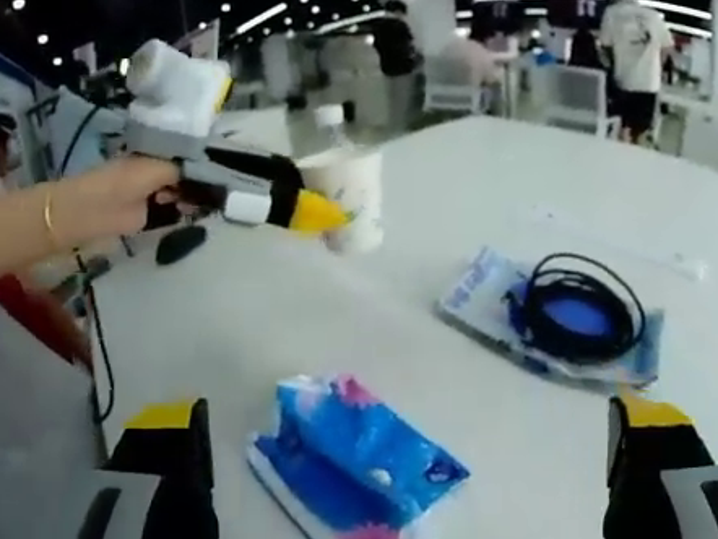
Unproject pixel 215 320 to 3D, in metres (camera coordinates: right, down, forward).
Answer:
(-0.164, 0.058, 0.365)

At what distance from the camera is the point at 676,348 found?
208 millimetres

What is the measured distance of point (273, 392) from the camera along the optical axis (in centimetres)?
27.4

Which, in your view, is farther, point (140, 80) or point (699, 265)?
point (699, 265)

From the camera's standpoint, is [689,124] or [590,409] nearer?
[590,409]

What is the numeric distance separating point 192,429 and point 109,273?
596 mm

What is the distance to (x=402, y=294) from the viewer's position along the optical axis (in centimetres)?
35.3

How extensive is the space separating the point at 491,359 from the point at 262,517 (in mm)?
216

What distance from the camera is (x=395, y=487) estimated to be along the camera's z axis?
0.154 m

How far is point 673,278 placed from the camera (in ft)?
0.901

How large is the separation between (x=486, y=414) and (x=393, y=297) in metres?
0.160

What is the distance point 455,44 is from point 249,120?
1.884 meters

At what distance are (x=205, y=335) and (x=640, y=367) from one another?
0.412 metres

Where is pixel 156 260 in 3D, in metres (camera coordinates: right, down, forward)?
(-0.337, -0.011, 0.501)

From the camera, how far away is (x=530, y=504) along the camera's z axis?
158mm

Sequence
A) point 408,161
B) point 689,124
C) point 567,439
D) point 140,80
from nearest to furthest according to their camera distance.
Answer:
point 140,80 → point 567,439 → point 408,161 → point 689,124

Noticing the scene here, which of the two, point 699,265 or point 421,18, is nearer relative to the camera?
point 699,265

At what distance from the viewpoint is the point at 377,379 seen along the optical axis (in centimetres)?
27.0

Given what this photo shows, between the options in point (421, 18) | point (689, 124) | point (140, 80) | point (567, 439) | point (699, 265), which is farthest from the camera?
point (421, 18)

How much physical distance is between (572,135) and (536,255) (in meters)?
0.665

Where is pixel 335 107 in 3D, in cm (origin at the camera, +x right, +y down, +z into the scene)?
(-3.2, -18.7, 37.0)

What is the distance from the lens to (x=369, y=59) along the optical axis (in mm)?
3659

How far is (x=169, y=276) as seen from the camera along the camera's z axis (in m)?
0.464
